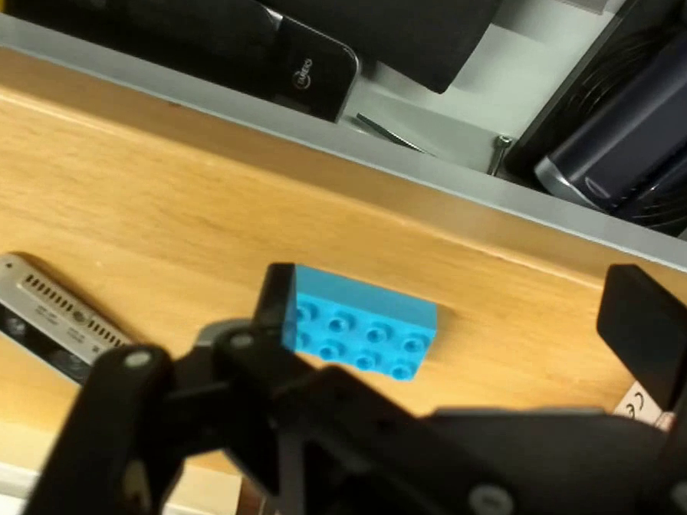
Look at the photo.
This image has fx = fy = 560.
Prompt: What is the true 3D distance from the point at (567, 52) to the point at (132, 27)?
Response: 10.0 in

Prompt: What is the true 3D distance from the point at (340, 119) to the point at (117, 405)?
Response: 11.1 in

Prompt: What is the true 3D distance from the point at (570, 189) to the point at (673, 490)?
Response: 11.7 in

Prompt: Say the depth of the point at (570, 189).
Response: 13.4 in

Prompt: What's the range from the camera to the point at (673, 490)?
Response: 2.7 in

